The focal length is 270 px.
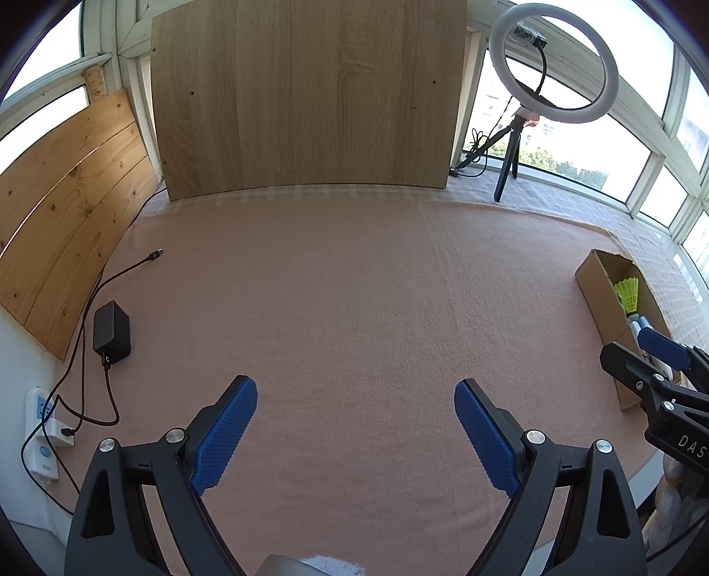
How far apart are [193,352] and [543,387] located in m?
0.401

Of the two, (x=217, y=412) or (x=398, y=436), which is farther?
(x=398, y=436)

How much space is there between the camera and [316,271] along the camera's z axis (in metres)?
0.336

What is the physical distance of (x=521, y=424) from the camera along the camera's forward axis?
0.229 metres

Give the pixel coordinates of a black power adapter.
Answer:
[112,332]

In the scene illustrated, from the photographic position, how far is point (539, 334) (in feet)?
0.972

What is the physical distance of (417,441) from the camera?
0.732 feet

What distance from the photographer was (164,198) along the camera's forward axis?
0.445 m

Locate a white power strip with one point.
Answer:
[43, 467]

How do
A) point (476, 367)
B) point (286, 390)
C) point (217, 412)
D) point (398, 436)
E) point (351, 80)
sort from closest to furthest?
point (217, 412) → point (398, 436) → point (286, 390) → point (476, 367) → point (351, 80)

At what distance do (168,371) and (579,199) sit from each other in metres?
1.033

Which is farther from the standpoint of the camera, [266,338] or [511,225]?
[511,225]

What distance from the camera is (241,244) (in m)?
0.361

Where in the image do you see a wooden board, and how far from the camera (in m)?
(305,92), 0.342 m

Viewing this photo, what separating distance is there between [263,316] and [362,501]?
21.7 cm

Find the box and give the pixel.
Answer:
(598, 292)

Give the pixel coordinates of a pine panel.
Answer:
[67, 186]

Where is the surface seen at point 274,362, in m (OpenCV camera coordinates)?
(-0.083, 0.061, 0.262)

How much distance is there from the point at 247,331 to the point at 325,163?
32.4cm

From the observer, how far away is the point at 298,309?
0.302 meters

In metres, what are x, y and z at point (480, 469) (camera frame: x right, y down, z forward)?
(0.118, 0.159, 0.204)

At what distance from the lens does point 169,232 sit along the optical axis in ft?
1.237
